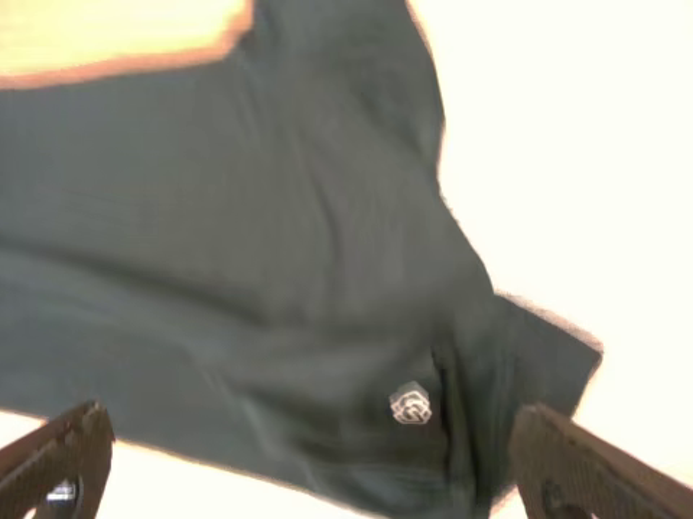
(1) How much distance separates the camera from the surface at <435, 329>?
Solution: Maybe 30.9 cm.
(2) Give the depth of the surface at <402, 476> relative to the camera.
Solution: It's roughly 25.5 cm from the lens.
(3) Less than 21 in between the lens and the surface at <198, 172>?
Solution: Yes
